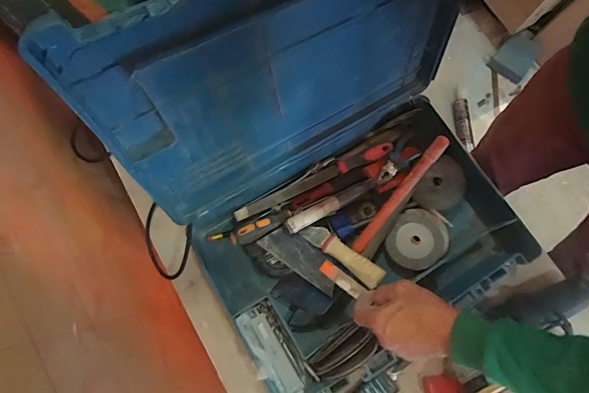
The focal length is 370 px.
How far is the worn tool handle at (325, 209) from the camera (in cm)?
63.0
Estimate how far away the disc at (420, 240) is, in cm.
64.6
